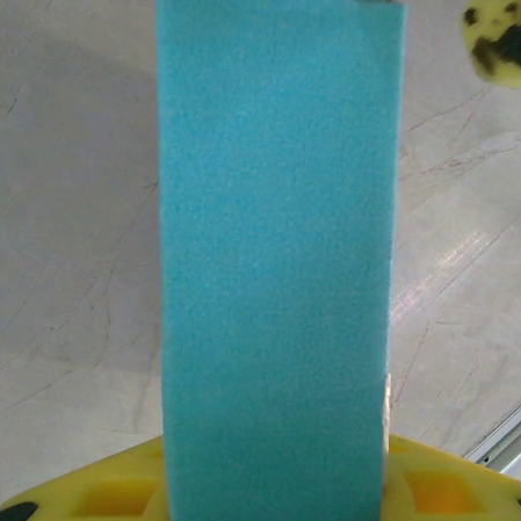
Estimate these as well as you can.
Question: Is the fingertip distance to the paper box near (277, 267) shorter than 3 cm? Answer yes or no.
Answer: no

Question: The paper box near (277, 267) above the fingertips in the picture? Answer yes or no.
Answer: yes

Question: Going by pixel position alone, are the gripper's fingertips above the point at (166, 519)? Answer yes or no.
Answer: yes

